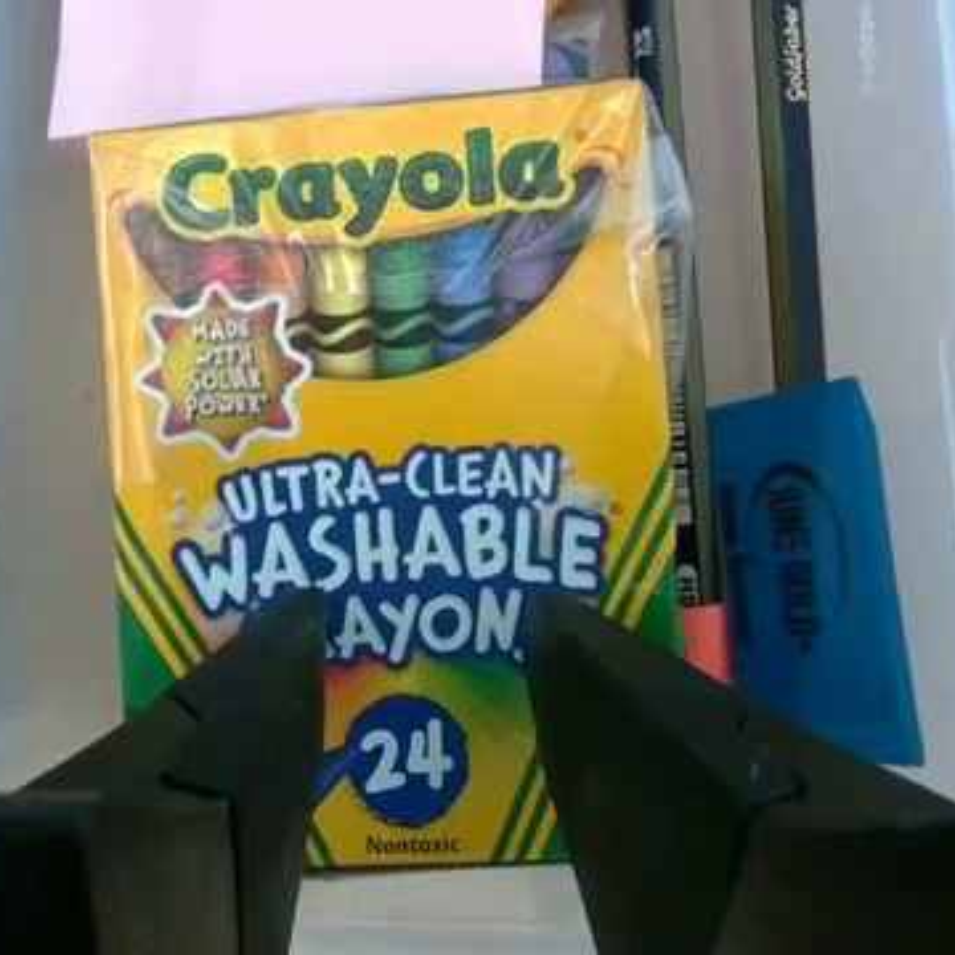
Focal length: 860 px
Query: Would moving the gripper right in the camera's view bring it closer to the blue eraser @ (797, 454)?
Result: Yes
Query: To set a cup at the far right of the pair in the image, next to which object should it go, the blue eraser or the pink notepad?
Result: The blue eraser
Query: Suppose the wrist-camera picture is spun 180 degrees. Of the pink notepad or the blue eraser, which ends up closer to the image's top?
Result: The blue eraser
